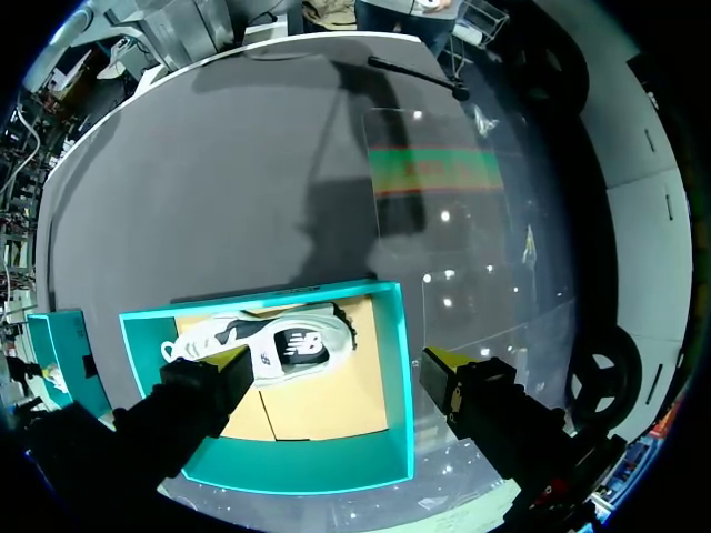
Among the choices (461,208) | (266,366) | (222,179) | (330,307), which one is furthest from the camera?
(461,208)

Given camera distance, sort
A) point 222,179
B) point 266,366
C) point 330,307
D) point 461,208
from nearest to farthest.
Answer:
point 266,366
point 330,307
point 222,179
point 461,208

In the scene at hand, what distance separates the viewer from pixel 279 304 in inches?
8.76

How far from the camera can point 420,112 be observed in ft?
1.282

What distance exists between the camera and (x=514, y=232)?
0.400m

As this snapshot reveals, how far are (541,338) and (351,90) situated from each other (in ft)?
2.304

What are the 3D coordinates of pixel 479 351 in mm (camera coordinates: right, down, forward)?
(256, 167, 385)

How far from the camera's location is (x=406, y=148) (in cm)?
38.5

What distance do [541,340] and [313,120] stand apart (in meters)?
0.697

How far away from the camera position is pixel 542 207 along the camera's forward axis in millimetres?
412

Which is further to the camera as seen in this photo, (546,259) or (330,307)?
(546,259)

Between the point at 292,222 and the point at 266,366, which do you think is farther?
the point at 292,222

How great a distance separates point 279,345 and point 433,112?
0.519m

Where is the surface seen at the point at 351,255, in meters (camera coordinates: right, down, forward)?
(0.006, -0.015, 0.371)

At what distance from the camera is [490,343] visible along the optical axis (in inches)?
15.28

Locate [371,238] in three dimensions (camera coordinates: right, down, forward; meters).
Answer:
(0.038, -0.044, 0.374)

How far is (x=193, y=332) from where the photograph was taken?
0.281 metres

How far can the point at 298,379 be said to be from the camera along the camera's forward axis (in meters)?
0.260

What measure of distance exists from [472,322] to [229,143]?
0.566 metres

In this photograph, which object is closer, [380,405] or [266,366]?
[266,366]

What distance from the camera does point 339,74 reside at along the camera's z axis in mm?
381

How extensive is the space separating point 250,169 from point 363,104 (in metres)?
0.249

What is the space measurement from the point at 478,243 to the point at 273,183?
14.98 inches
